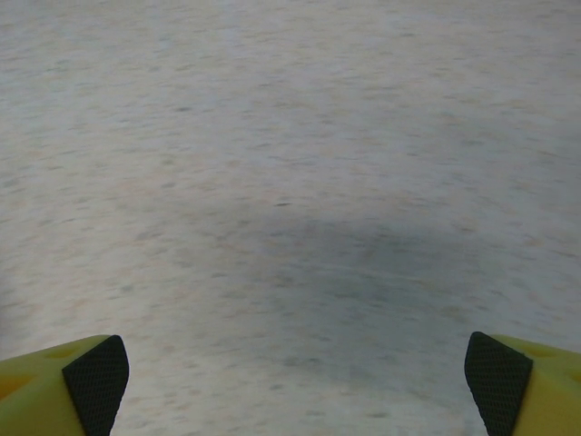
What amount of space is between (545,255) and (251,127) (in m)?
0.199

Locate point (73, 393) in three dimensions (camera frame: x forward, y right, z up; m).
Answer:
(0.073, -0.045, -0.036)

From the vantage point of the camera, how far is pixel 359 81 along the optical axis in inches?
10.19

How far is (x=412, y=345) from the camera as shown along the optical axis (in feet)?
0.614

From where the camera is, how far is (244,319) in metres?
0.193

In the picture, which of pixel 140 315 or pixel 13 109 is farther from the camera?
pixel 13 109

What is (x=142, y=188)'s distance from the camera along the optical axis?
22.5 cm

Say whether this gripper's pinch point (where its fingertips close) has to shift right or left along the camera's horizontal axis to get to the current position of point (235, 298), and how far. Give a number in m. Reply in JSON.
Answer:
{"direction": "left", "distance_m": 0.033}

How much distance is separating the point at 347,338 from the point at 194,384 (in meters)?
0.082

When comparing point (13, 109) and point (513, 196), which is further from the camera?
point (13, 109)

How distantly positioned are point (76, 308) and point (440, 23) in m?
0.328

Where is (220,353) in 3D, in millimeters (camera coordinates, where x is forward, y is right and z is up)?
(186, -38, -69)

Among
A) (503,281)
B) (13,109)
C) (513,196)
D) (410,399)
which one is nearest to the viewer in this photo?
(410,399)

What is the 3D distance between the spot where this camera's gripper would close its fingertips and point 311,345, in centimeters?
10.0

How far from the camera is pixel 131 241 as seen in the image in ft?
0.693

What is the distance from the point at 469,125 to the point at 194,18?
0.228m

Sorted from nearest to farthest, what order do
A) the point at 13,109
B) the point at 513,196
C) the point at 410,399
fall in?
1. the point at 410,399
2. the point at 513,196
3. the point at 13,109

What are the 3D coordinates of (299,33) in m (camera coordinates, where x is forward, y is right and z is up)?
(0.279, 0.006, 0.149)

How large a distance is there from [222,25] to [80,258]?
0.675ft

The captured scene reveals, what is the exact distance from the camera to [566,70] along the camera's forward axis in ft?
0.859

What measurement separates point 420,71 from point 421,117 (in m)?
0.043

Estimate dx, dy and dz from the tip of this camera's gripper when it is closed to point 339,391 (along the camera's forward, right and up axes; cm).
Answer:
(8.6, 2.3, -5.1)

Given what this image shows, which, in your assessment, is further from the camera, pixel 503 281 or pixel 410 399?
pixel 503 281

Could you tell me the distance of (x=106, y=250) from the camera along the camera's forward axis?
209mm

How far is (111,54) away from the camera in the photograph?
271 mm

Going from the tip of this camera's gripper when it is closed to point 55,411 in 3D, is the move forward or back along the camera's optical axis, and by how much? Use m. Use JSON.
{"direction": "back", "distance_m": 0.025}

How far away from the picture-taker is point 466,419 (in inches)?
6.83
